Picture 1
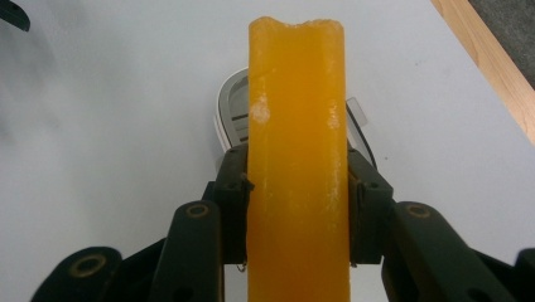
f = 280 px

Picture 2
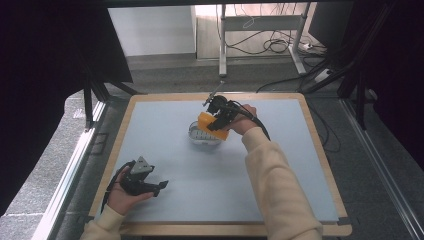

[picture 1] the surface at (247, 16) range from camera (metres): 0.261
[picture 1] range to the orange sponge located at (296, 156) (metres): 0.082
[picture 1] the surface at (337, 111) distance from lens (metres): 0.083
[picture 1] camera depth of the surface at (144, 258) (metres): 0.065
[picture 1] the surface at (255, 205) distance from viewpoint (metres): 0.082
